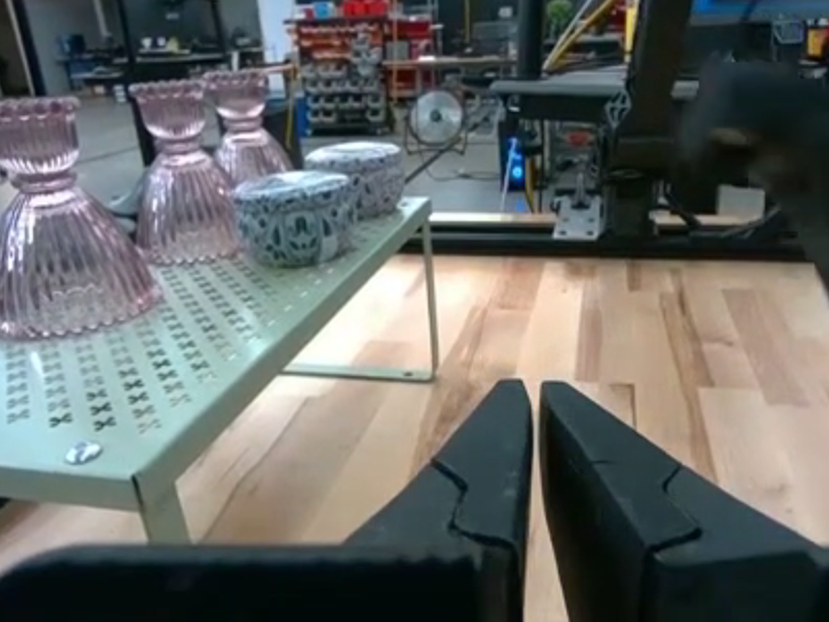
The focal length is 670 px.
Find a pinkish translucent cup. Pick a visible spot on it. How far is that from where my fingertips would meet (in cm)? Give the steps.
Where the fingertips would meet: pixel (535, 408), depth ≈ 11.0 cm
Pinkish translucent cup: pixel (75, 286), depth ≈ 28.0 cm
Ahead = object depth − fingertip depth = 28.0 − 11.0 = 17.0 cm
Right of the fingertips ≈ -17.7 cm
Down from the fingertips ≈ -2.1 cm
Straight-line distance = √(ahead² + right² + down²) = √(17.0² + (-17.7)² + (-2.1)²) = 24.6 cm
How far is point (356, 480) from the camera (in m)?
0.412
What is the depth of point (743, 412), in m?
0.463
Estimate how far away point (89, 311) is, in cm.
28.1
